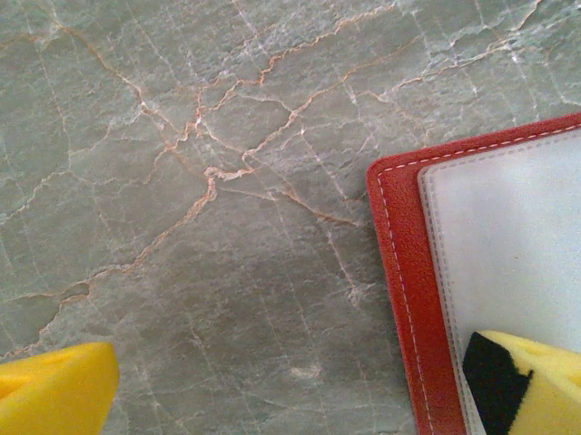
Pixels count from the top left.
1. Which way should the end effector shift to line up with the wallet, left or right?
From what I can see, right.
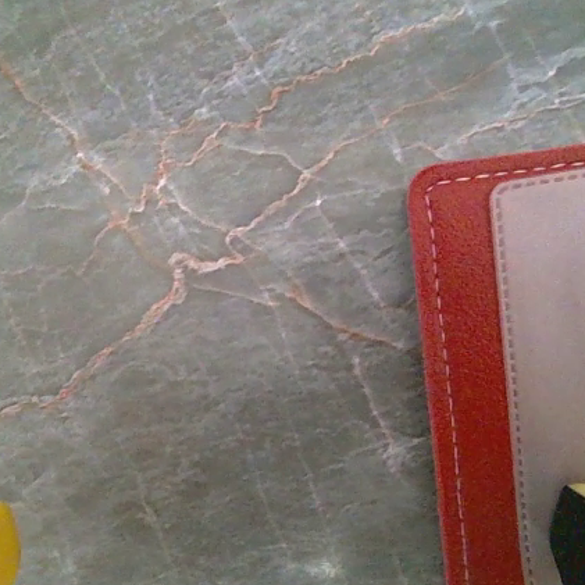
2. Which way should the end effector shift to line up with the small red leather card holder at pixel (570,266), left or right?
From what I can see, right.
